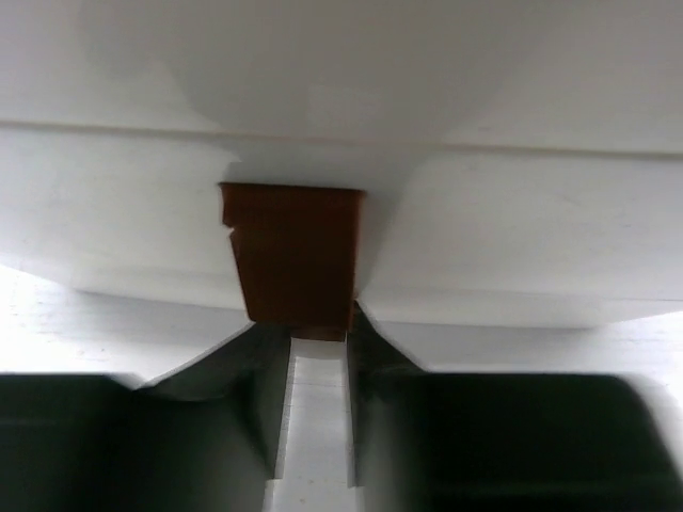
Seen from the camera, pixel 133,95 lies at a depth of 5.8 cm.
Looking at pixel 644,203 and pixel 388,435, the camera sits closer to pixel 388,435.
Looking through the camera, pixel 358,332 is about 10.8 cm away.
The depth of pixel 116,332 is 19.2 cm.
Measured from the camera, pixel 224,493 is 7.2 cm away.
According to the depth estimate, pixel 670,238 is 8.6 cm from the camera.
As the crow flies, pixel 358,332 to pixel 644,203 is 6.6 cm.
